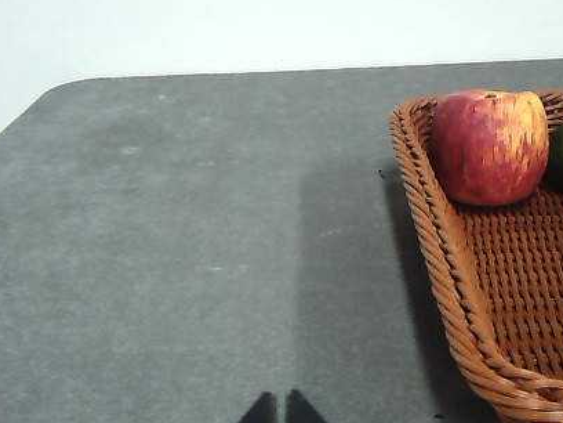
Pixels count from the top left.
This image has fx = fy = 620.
Operator: To push the red-yellow apple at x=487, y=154 off the nearer of the photo's left and right edges, which side of it do I poke, left or right?
Robot: left
Operator: Should the operator aim the camera further left or right to push the wicker basket at x=512, y=268 out of the frame sooner?
Robot: left
Operator: If I pad the canvas so the red-yellow apple ends up centred, which side needs the extra padding, right or left?
Robot: right
